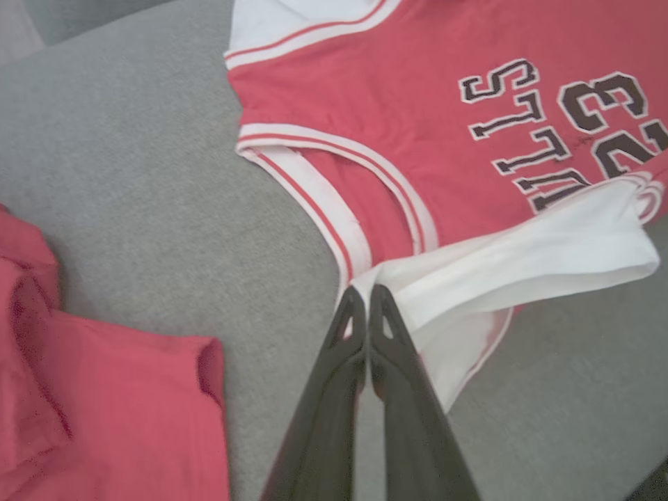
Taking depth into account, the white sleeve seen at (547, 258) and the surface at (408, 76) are 17.4 centimetres apart.
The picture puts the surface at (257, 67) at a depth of 23.6 centimetres.
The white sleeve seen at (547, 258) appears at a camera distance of 12.2 centimetres.
